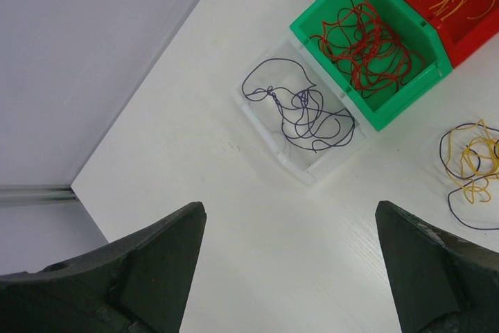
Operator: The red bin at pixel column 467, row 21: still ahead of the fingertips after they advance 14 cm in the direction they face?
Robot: yes
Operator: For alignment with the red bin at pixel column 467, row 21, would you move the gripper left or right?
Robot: right
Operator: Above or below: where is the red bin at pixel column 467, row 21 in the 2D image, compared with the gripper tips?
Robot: above
